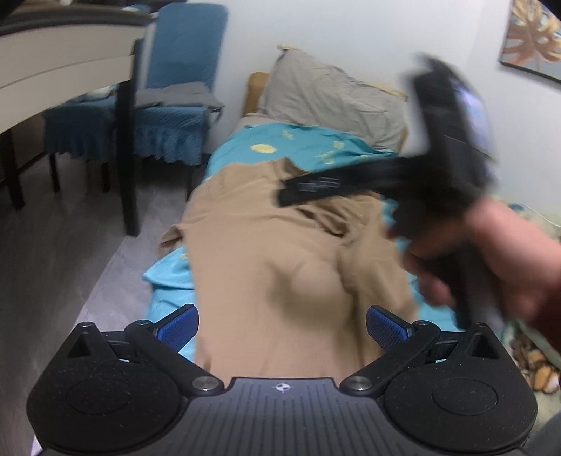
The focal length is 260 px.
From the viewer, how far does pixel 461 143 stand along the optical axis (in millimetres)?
114

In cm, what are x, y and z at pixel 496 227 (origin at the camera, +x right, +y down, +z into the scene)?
(13.6, -1.1, 12.6)

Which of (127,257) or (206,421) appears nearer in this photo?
(206,421)

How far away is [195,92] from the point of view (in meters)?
0.991

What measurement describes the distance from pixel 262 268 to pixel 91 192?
3.691 feet

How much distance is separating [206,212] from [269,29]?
1099 mm

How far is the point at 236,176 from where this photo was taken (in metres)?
0.503

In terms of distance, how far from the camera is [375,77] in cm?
107.3

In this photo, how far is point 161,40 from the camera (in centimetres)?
87.7

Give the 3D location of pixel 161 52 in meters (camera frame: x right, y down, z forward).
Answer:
(-0.593, -0.943, 0.917)

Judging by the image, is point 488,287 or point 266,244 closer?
point 488,287

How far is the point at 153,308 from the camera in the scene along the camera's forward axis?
0.295m

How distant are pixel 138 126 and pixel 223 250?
2.661 ft

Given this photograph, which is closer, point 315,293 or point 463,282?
point 463,282

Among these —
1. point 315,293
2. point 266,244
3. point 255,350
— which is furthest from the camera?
point 266,244

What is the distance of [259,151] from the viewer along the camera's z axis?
2.239 feet

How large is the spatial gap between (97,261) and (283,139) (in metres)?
0.759

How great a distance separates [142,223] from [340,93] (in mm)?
988

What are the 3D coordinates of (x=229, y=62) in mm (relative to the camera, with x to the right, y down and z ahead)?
(-266, -903, 1046)

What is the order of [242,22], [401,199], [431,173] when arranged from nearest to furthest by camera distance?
[431,173] < [401,199] < [242,22]

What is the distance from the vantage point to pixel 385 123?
3.433 ft

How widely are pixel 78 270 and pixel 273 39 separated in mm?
1287

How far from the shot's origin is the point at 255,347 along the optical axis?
252 mm
